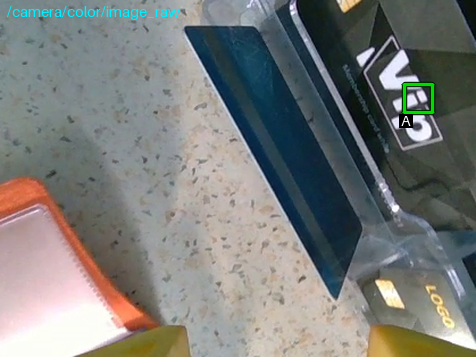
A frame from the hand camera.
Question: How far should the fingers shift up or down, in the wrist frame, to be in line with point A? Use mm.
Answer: up 40

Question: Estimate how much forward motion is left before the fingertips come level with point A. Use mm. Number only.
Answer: 46

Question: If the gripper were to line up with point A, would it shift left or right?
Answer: right

